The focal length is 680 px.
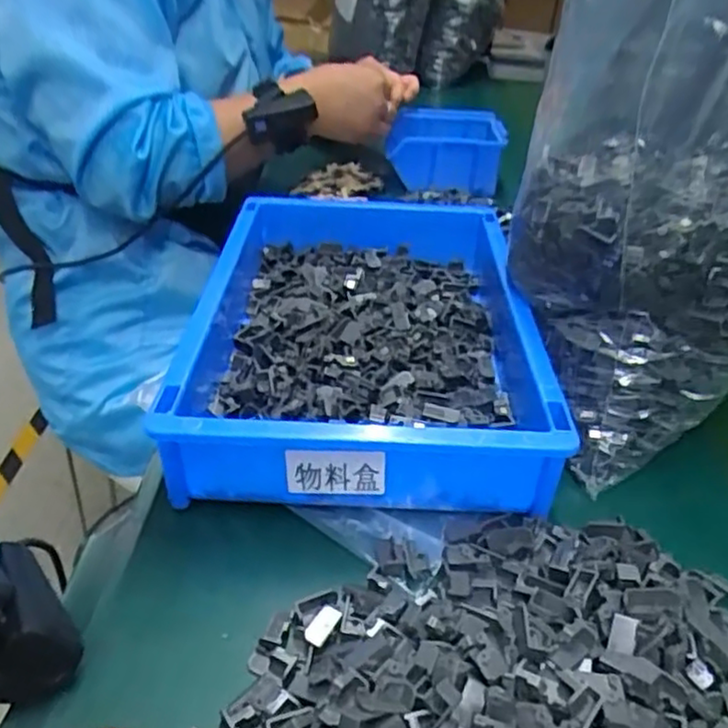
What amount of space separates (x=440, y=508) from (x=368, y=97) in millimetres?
518

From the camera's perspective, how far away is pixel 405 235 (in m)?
0.592

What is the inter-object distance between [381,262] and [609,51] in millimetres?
283

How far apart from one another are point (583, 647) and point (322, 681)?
4.26 inches

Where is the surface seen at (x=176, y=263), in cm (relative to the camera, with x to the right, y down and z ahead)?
(-21.1, -11.4, 76.3)

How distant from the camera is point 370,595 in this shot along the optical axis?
0.320 meters

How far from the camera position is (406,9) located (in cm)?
120.8

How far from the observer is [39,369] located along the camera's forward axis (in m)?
0.795

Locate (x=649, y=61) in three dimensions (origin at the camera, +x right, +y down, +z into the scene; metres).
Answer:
(0.126, -0.134, 0.298)

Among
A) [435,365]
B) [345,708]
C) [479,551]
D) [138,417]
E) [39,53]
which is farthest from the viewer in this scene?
[138,417]

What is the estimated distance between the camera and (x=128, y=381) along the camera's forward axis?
2.516ft

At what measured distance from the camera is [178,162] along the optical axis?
66.6cm

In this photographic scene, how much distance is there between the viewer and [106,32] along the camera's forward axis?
2.041 feet

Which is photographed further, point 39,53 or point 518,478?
point 39,53

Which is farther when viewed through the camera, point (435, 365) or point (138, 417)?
point (138, 417)

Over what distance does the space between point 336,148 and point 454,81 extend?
1.826ft

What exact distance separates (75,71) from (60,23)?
0.144ft

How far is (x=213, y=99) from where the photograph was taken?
0.703 m

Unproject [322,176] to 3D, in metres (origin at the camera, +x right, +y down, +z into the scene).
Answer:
(-0.050, -0.225, 0.808)

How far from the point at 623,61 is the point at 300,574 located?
28.3 cm

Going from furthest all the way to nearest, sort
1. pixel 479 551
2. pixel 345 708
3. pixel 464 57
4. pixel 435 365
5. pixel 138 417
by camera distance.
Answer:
pixel 464 57 → pixel 138 417 → pixel 435 365 → pixel 479 551 → pixel 345 708

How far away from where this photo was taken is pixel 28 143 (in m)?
0.711

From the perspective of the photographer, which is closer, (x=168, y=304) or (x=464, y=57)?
(x=168, y=304)
